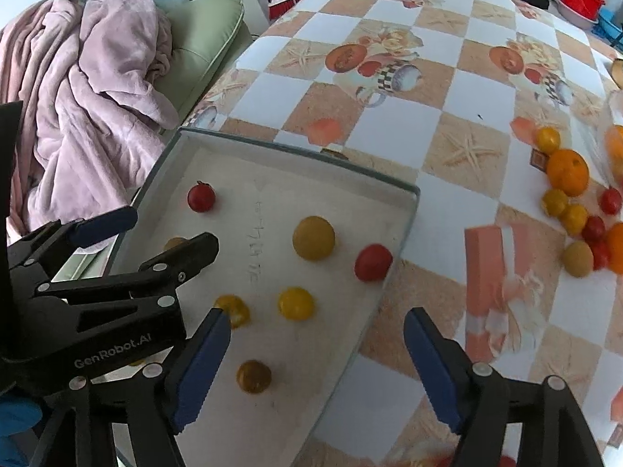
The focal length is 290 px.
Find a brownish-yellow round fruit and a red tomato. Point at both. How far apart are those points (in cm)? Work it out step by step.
Brownish-yellow round fruit: pixel (314, 239), depth ≈ 16.9 cm
Red tomato: pixel (373, 262), depth ≈ 15.9 cm
Difference across the image ≈ 3.6 cm
Depth difference = 16.9 - 15.9 = 1.0 cm
Total distance = √(difference across the image² + depth difference²) = √(3.6² + 1.0²) = 3.7 cm
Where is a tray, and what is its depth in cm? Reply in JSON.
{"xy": [244, 441], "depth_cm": 15.9}
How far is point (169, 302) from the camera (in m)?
0.09
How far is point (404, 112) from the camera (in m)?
0.21
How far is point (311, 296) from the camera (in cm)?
16.9
